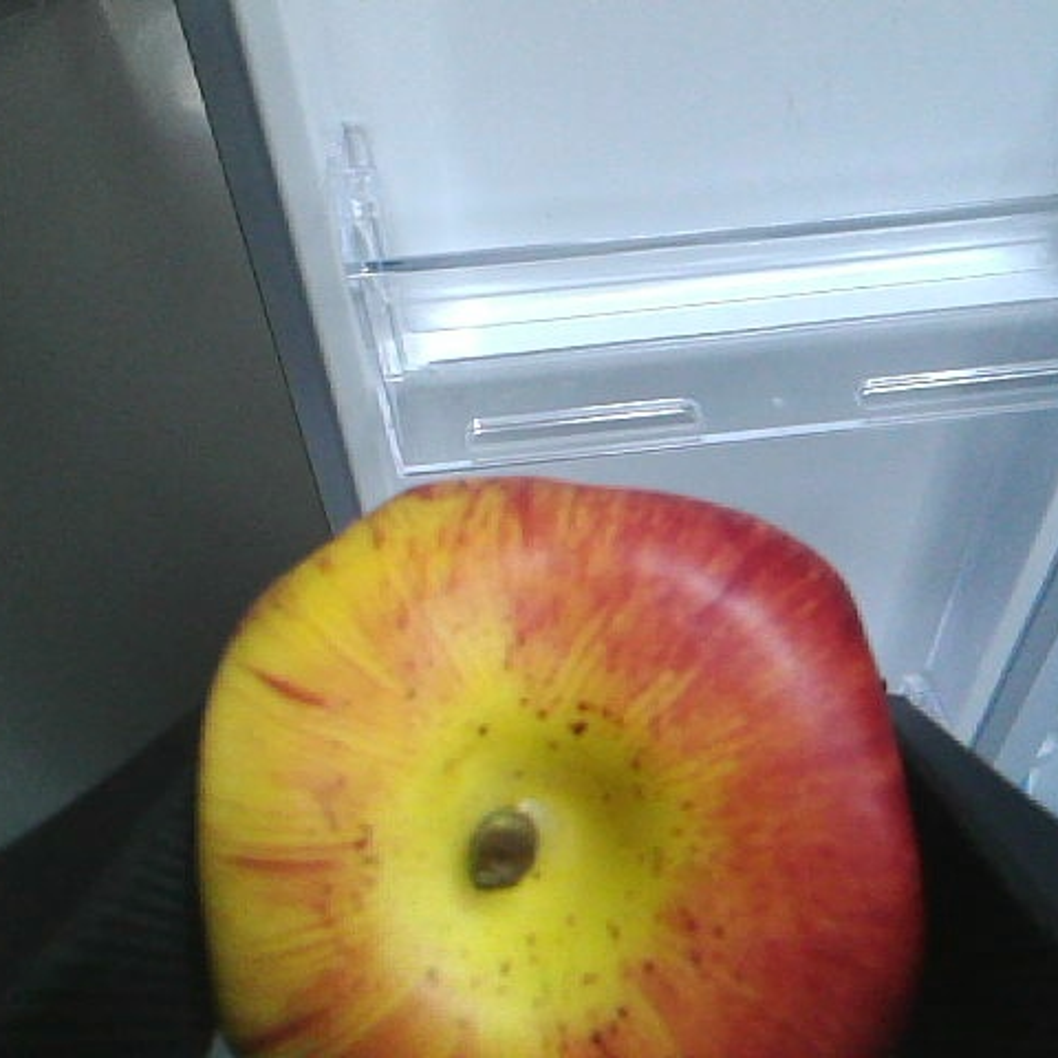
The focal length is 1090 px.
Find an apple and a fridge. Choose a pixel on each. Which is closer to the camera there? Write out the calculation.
Apple: at (554, 776), depth ≈ 9.1 cm
Fridge: at (902, 281), depth ≈ 42.1 cm
Depths: 9.1 < 42.1
Closer to the camera: apple
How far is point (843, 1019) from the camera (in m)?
0.063
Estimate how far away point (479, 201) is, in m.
0.386
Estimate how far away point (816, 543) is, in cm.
56.1
